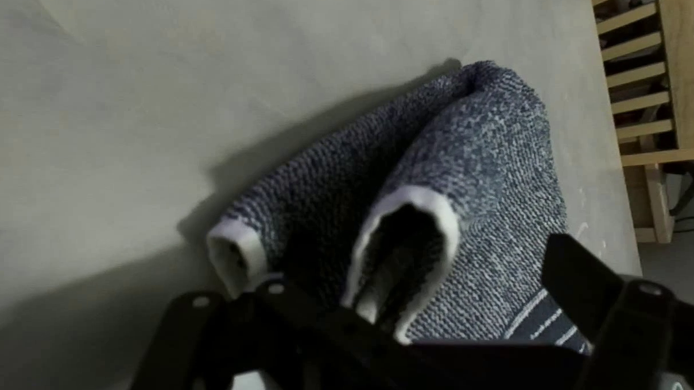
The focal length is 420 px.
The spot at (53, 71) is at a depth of 0.112 metres.
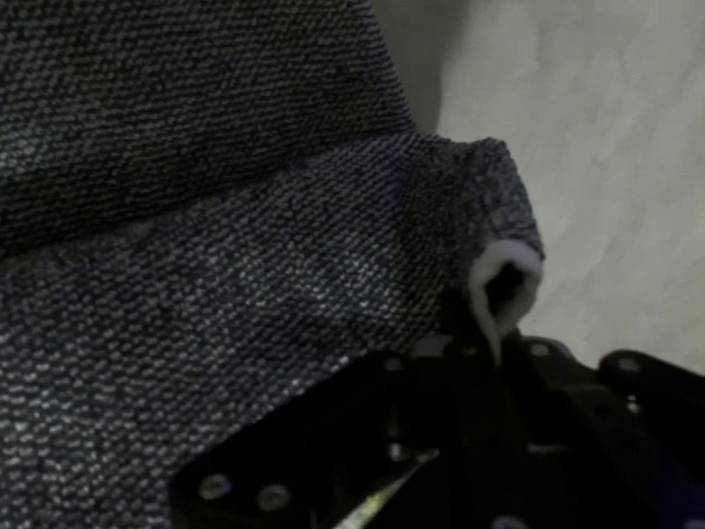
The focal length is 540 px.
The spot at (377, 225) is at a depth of 0.174 metres.
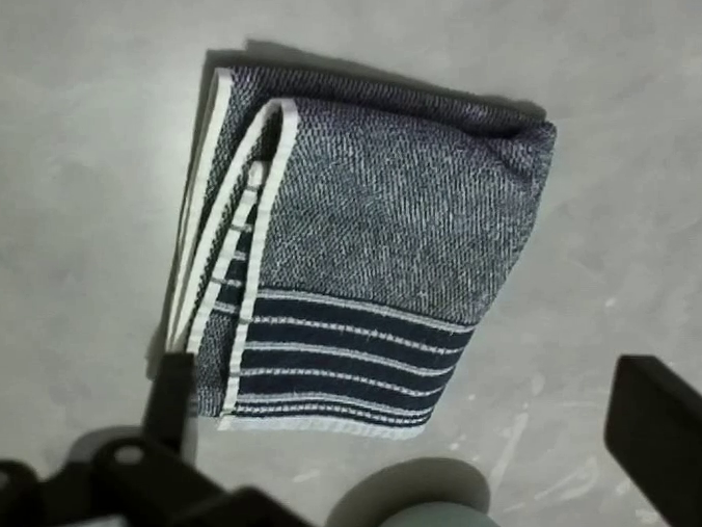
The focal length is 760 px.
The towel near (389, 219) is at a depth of 0.471 metres.
